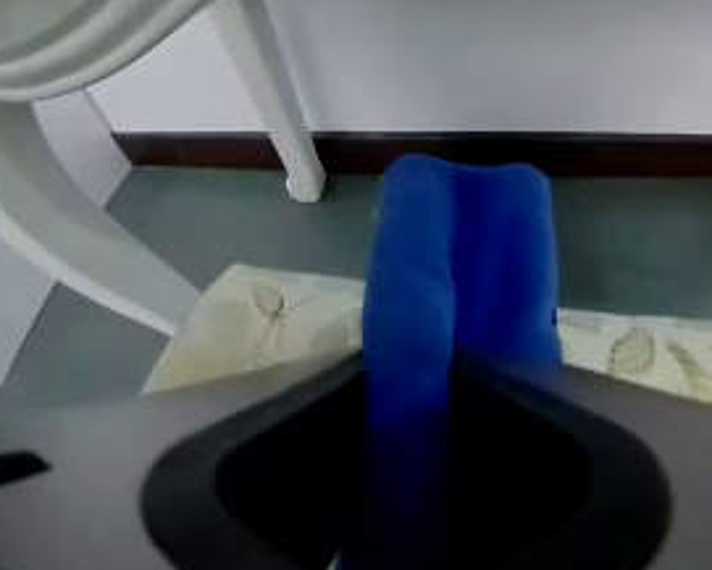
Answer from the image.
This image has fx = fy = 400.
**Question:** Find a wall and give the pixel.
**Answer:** (x=563, y=32)

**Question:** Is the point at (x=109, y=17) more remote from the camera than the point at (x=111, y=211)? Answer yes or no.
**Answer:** no

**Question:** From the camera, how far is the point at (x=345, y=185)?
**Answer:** 74.9 cm

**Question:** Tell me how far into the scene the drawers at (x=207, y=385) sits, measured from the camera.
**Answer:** not in the image

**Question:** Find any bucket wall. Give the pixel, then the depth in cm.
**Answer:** not visible

